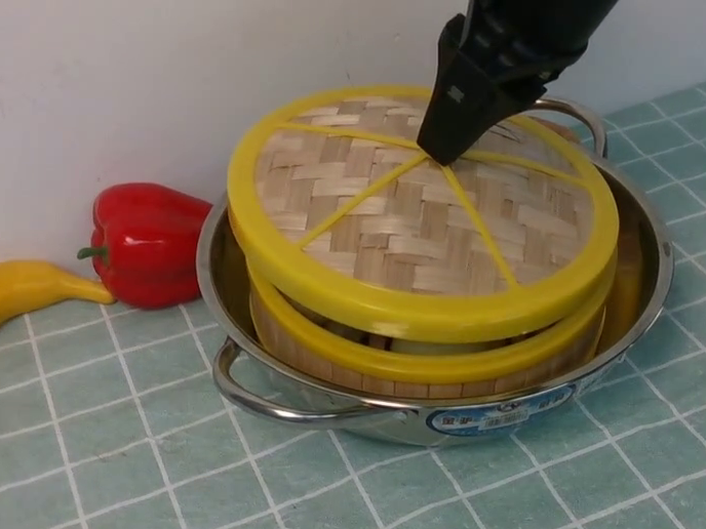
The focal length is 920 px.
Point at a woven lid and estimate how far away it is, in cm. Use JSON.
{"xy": [453, 254], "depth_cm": 46.8}
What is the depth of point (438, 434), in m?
0.487
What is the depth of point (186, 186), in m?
0.625
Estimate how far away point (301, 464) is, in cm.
51.7
